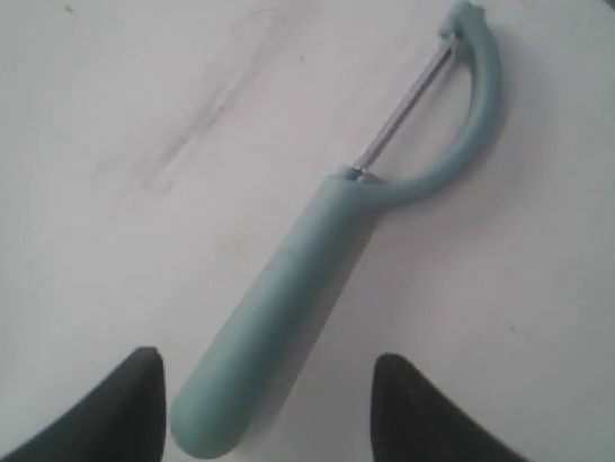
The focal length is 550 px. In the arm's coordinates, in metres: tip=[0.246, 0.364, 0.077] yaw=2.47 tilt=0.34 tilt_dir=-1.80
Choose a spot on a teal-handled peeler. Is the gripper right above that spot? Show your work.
Teal-handled peeler: pixel (292, 304)
Going straight down, the gripper lands at: (295, 348)
Offset right in the image: about 0.000 m
Offset up in the image: about 0.014 m
Image right, in the arm's axes = (cos(yaw), sin(yaw)) = (cos(2.47), sin(2.47)) = (-0.783, 0.622)
Image up, in the arm's axes = (-sin(yaw), cos(yaw)) = (-0.622, -0.783)
Move = offset right * image right + offset up * image up = 0.000 * (-0.783, 0.622) + 0.014 * (-0.622, -0.783) = (-0.009, -0.011) m
Target = tip + move = (0.246, 0.364) + (-0.009, -0.011) = (0.237, 0.353) m
Length of the move = sqrt((-0.009)^2 + (-0.011)^2) = 0.014 m
Lined up (within 0.02 m)? 0.014 < 0.02, so yes
